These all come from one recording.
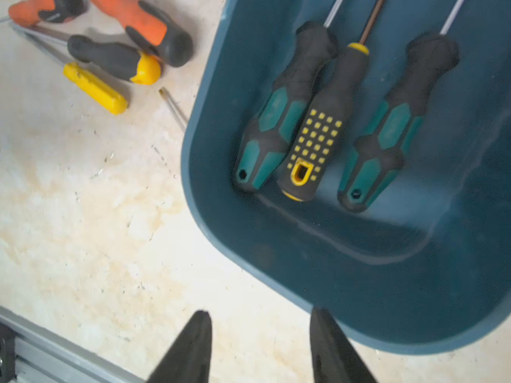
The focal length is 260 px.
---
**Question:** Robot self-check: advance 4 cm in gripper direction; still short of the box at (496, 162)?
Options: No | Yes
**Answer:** Yes

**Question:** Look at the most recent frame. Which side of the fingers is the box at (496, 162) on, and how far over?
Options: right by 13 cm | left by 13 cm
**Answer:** right by 13 cm

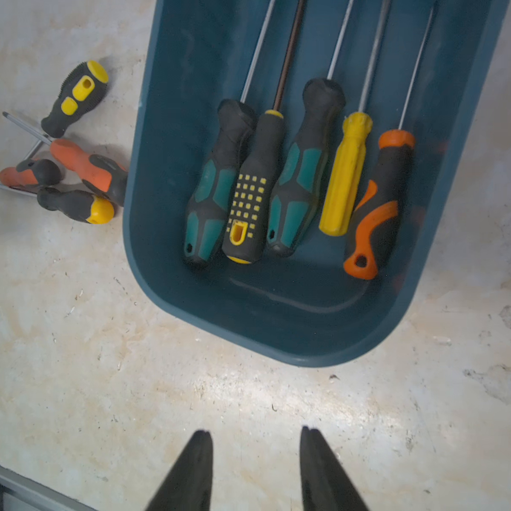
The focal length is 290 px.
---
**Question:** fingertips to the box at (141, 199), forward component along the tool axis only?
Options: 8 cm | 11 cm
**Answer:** 11 cm

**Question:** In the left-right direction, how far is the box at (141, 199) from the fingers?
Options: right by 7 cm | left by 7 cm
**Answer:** left by 7 cm

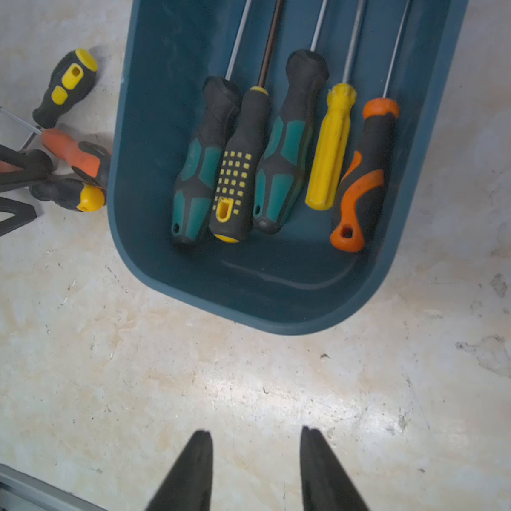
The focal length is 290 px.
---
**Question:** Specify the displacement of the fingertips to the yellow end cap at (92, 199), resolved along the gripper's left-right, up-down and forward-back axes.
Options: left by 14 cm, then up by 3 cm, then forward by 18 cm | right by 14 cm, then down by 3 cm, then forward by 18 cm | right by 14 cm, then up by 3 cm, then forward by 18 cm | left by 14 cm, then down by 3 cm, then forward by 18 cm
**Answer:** left by 14 cm, then up by 3 cm, then forward by 18 cm

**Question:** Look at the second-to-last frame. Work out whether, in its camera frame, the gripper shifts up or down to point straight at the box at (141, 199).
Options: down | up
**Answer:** up

